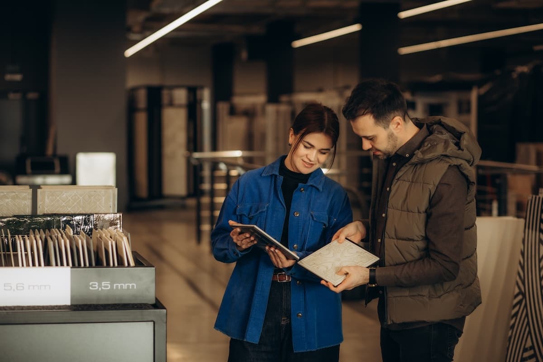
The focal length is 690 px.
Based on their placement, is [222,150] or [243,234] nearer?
[243,234]

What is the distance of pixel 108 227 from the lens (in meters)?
2.07

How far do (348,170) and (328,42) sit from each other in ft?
30.4

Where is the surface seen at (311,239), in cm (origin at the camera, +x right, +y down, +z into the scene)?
(14, 21, 244)

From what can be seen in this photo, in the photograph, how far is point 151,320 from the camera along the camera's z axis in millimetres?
1747

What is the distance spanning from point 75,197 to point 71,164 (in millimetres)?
9637

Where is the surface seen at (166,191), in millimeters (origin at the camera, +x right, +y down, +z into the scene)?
(-2053, 199, 13422)

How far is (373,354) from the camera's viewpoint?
4672 millimetres

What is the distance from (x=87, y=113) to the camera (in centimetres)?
1155

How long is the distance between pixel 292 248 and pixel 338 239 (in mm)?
177

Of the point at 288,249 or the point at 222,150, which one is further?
the point at 222,150

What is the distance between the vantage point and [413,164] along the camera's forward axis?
7.40 ft

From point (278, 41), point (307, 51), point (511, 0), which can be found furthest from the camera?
point (307, 51)

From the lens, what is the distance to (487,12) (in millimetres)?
14039

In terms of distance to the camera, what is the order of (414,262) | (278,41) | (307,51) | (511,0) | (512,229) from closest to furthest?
(414,262) → (512,229) → (511,0) → (278,41) → (307,51)

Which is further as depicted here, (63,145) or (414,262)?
(63,145)

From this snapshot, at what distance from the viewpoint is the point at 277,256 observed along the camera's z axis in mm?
2264

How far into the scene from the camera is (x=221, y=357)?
4.59 m

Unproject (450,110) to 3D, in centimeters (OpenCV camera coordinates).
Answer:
(325, -128, 1245)

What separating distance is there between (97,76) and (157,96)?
6.08ft

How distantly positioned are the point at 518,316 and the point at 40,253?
247cm

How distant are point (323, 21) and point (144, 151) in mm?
5412

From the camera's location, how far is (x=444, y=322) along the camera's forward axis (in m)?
2.27
